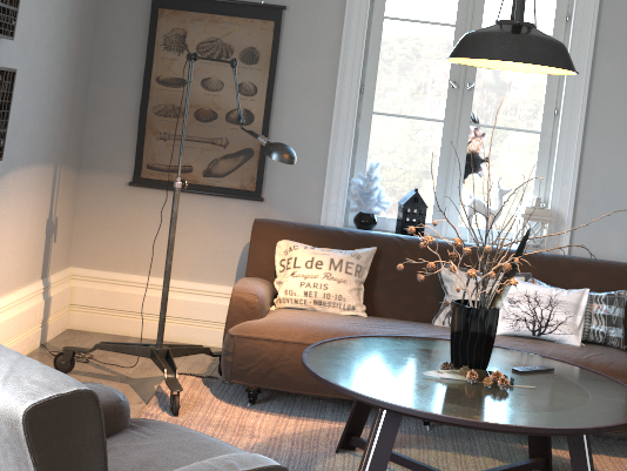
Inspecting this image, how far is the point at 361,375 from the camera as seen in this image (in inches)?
149

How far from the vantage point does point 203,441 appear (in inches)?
117

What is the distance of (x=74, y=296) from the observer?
20.2ft

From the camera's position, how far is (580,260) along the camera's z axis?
17.8 ft

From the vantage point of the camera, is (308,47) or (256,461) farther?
(308,47)

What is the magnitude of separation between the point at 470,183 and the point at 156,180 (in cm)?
182

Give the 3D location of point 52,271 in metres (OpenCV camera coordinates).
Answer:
(-1.45, 0.20, 5.87)

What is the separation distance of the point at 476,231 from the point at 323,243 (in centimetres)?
108

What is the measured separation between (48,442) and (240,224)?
13.3 ft

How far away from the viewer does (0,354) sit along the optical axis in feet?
7.58

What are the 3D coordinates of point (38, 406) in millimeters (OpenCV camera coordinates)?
(-531, 329, 2066)

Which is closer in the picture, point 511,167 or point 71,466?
point 71,466

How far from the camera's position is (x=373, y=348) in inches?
168

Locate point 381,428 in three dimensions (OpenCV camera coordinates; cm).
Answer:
(23, 66, 362)

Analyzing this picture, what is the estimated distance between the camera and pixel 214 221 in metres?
6.11

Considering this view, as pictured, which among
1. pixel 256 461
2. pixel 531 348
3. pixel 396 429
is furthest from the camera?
pixel 531 348

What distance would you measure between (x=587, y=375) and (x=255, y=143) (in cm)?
254

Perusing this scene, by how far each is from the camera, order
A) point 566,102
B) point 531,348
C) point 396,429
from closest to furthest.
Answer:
1. point 396,429
2. point 531,348
3. point 566,102

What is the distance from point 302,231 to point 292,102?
0.91 meters

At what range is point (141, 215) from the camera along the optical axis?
613cm

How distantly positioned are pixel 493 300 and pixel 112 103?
300cm

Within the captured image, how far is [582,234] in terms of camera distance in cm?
598

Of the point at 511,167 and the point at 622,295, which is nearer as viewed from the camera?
the point at 622,295
